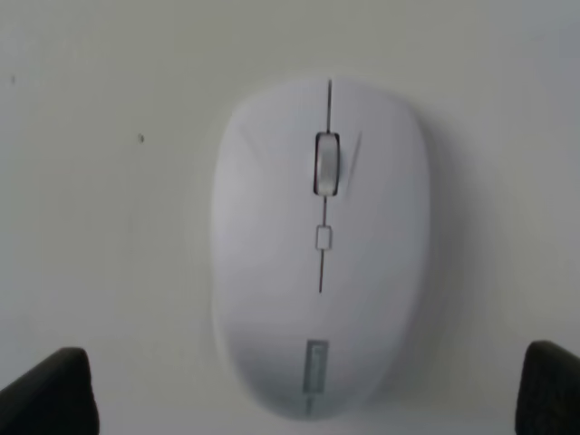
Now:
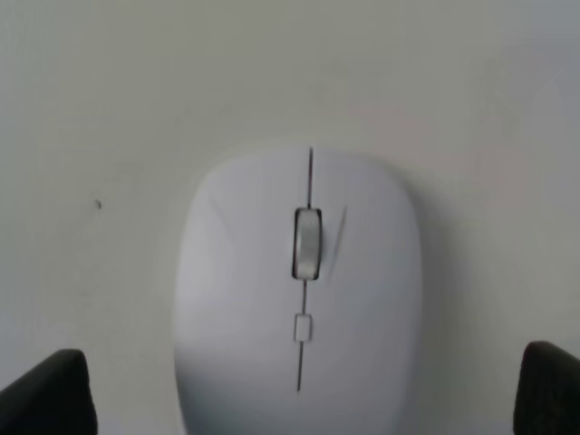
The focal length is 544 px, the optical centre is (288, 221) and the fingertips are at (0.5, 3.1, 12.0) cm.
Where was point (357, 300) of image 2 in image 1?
[371, 214]
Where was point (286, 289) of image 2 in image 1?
[308, 204]
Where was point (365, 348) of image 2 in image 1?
[379, 257]
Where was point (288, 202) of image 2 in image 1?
[309, 128]
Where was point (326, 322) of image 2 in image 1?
[344, 233]
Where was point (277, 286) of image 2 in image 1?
[300, 202]
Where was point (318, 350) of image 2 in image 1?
[337, 257]
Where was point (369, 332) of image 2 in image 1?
[382, 243]
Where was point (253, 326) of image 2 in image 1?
[279, 237]
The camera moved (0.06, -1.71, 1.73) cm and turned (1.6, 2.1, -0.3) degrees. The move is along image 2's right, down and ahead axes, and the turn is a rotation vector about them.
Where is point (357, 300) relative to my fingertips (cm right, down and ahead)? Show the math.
Same point in image 1: (371, 214)
Lens distortion: small
Without the rotation = (371, 214) rotated by (-1.6, -2.1, 0.3) degrees = (351, 230)
Shift in y = 230 - 300 = -70 px
Pixels from centre = 230 - 221 = 9 px
Depth = (focal length * move down - pixels from centre * move ahead) / shift = (544 * (-1.71) - 9 * 1.73) / (-70) = (-930.24 - 15.57) / (-70) = -945.81 / (-70) = 13.5 cm
Right of the camera = (x - centre x) * depth / focal length = (357 - 288) * 13.5 / 544 = 1.7 cm
Down from the camera = (y - centre y) * depth / focal length = (300 - 221) * 13.5 / 544 = 2.0 cm
From the fingertips = (right, down, depth) - fingertips = (1.7, 2.0, 13.5) - (0.5, 3.1, 12.0) = (1.2, -1.1, 1.5) cm
Is that point where the fingertips would close? no
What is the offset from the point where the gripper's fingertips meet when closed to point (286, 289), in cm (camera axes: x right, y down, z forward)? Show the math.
Same point in image 1: (308, 204)
Lens distortion: small
Without the rotation = (308, 204) rotated by (-1.6, -2.1, 0.3) degrees = (288, 219)
Shift in y = 219 - 289 = -70 px
Pixels from centre = 219 - 221 = -2 px
Depth = (focal length * move down - pixels from centre * move ahead) / shift = (544 * (-1.71) - (-2) * 1.73) / (-70) = (-930.24 - (-3.46)) / (-70) = -926.78 / (-70) = 13.2 cm
Right of the camera = (x - centre x) * depth / focal length = (286 - 288) * 13.2 / 544 = 0.0 cm
Down from the camera = (y - centre y) * depth / focal length = (289 - 221) * 13.2 / 544 = 1.6 cm
From the fingertips = (right, down, depth) - fingertips = (0.0, 1.6, 13.2) - (0.5, 3.1, 12.0) = (-0.5, -1.5, 1.2) cm
Is that point where the fingertips would close? no
